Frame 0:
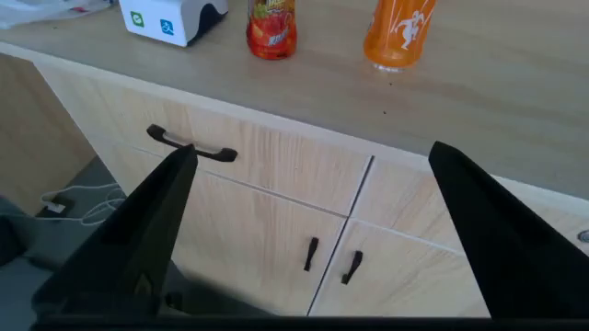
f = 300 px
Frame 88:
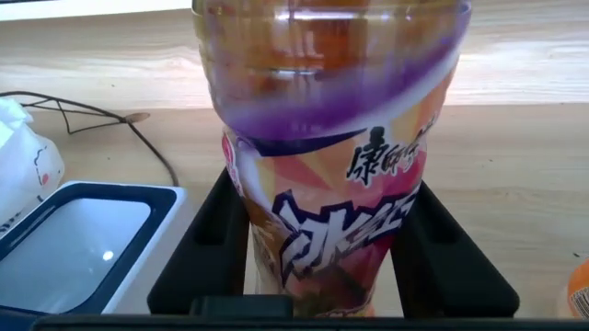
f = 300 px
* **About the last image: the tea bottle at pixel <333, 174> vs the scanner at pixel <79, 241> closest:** tea bottle
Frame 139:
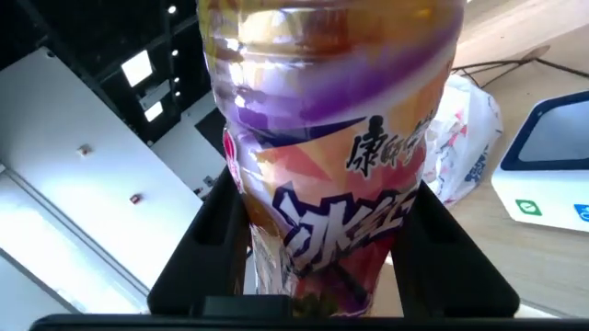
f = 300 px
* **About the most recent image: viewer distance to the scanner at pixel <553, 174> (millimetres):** 237
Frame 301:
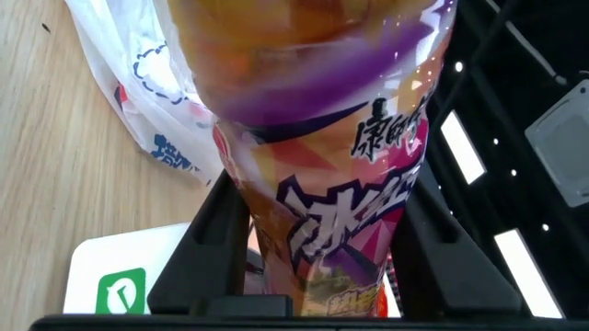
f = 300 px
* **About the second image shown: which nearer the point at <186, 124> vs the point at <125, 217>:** point at <125, 217>
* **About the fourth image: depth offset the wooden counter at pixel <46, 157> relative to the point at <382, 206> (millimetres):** 57
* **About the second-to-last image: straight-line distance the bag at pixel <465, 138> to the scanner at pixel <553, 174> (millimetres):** 160
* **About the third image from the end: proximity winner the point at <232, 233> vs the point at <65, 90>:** point at <232, 233>
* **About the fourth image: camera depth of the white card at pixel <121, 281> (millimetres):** 110
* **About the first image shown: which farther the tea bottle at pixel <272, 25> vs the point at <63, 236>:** point at <63, 236>
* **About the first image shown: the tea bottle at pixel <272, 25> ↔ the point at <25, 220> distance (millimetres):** 1562
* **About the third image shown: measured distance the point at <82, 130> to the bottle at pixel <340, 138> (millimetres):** 3933
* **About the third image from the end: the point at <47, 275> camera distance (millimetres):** 146
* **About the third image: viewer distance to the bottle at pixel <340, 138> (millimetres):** 66
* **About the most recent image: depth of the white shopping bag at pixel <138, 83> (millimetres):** 167
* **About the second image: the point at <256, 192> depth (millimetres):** 81
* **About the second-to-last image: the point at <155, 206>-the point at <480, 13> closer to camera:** point at <480, 13>
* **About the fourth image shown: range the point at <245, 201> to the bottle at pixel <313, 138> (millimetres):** 33
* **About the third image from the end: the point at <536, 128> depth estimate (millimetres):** 361
